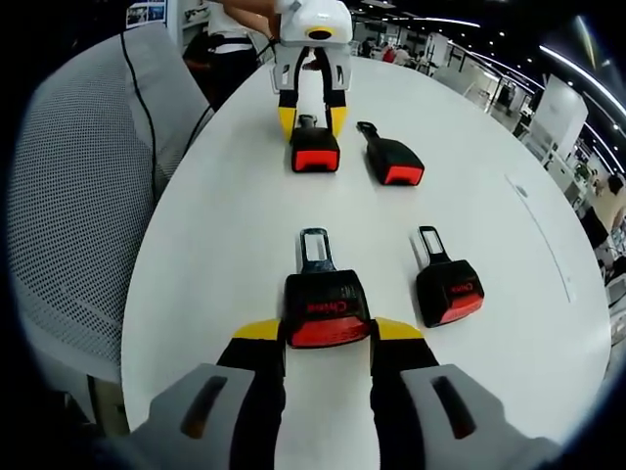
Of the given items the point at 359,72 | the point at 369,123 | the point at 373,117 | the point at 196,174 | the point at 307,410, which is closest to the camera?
the point at 307,410

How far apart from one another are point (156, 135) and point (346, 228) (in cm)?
29.6

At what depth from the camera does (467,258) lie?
0.176 metres

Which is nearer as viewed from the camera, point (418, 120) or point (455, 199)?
point (455, 199)

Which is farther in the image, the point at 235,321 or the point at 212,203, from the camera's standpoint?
the point at 212,203

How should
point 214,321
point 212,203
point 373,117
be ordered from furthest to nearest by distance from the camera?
point 373,117 > point 212,203 > point 214,321

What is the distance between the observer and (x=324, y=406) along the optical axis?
97 millimetres

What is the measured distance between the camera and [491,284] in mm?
160

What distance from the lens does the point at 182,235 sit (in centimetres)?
15.9

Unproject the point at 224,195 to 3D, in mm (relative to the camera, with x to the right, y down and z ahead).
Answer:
(-99, -40, 193)

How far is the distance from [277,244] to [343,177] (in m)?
0.112

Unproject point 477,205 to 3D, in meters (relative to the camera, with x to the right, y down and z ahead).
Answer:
(0.225, -0.042, 0.235)

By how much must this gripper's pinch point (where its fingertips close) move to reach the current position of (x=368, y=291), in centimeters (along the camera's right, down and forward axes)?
(3.1, -1.9, 2.4)

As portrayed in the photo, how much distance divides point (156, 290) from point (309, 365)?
13.3 centimetres

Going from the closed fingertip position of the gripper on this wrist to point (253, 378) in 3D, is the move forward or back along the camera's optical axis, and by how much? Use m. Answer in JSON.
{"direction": "back", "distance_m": 0.068}

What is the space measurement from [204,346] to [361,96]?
0.571m

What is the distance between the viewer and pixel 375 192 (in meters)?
0.217

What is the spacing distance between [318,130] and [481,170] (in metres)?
0.328

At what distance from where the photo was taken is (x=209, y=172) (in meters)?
0.213

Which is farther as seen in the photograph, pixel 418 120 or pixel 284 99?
pixel 418 120

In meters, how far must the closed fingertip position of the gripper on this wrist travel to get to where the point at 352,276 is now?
0.039

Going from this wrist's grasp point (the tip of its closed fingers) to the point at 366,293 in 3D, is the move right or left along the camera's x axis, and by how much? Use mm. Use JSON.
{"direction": "right", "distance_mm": 29}

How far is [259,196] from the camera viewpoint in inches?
7.74

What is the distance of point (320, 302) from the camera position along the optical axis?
0.376 ft

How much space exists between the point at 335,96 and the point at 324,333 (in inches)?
9.34

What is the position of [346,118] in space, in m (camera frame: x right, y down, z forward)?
(0.046, -0.209, 0.334)

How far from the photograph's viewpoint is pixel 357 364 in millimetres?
116
